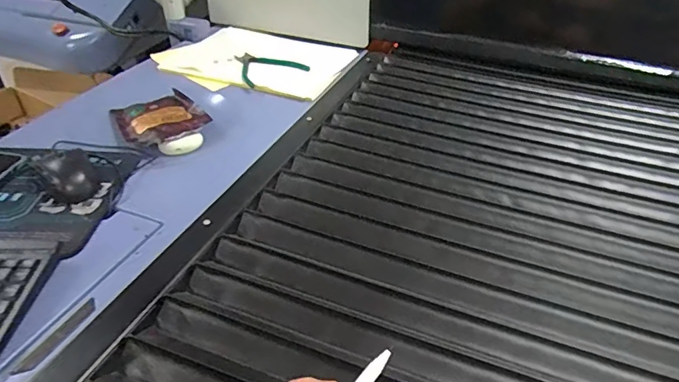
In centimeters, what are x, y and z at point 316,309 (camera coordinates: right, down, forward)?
(-2.3, 11.8, 49.9)

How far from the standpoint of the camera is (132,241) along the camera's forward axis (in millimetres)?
562

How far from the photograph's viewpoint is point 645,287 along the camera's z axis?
53.3 centimetres

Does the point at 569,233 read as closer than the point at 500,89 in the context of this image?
Yes

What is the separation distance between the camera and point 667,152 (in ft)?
2.456

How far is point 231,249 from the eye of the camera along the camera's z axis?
0.560m

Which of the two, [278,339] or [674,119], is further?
[674,119]

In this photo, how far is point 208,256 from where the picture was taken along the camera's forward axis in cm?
55.4

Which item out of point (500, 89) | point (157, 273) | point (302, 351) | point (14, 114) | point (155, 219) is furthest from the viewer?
point (14, 114)

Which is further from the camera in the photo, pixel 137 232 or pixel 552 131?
pixel 552 131

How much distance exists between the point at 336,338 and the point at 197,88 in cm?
58.1

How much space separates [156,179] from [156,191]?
0.034 metres

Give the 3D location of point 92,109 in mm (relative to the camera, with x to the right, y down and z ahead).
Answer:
(-394, -130, 806)

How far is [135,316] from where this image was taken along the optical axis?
0.481m

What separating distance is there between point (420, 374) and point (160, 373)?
0.226m

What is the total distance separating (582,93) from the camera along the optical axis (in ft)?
2.870

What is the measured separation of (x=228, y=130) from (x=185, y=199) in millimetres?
195

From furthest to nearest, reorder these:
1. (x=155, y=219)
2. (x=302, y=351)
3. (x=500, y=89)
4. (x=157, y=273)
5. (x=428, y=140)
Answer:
(x=500, y=89) > (x=428, y=140) > (x=155, y=219) > (x=157, y=273) > (x=302, y=351)

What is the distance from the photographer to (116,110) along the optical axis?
824mm

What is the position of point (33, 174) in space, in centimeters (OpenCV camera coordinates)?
(-38.1, -2.1, 63.4)

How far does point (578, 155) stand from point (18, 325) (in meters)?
0.730

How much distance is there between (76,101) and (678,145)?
3.102 feet

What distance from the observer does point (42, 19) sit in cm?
143.4
